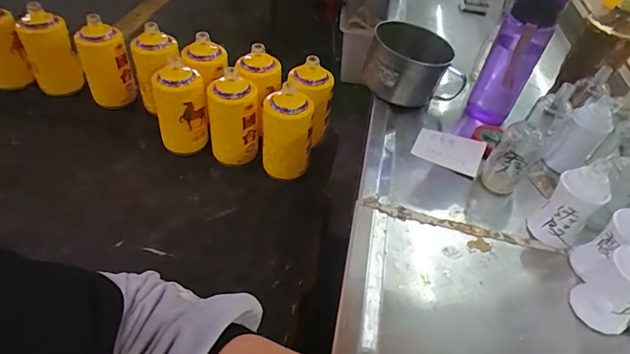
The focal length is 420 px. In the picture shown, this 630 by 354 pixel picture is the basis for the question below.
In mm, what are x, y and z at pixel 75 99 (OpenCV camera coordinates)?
(-514, -166, 902)

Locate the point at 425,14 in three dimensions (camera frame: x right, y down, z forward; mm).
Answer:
(375, -553, 1426)

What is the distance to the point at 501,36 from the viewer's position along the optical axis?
620 mm

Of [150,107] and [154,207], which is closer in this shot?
[154,207]

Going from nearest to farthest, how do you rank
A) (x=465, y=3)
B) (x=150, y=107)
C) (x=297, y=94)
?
(x=297, y=94)
(x=150, y=107)
(x=465, y=3)

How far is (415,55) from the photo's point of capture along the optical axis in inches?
26.34

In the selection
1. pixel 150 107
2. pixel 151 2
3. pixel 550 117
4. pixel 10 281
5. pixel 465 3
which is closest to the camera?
pixel 10 281

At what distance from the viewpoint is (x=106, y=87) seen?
2.913 ft

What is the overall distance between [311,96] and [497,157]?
0.330 metres

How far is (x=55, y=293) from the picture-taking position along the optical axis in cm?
27.9

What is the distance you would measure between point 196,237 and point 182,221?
4.5 cm

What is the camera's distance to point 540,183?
24.22 inches

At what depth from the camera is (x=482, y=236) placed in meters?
0.529

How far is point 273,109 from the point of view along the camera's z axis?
70.3cm

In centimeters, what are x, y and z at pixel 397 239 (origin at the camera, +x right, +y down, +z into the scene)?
(10.0, 7.5, 50.7)

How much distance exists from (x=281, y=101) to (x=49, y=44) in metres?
0.532

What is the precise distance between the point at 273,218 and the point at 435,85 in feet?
1.137

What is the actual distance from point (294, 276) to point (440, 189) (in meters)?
0.256

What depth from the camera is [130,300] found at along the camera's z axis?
0.991 ft

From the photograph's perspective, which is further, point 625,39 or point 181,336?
point 625,39

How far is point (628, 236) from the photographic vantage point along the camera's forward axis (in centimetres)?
45.7

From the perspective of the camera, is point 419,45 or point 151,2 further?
point 151,2

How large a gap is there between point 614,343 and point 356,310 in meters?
0.289
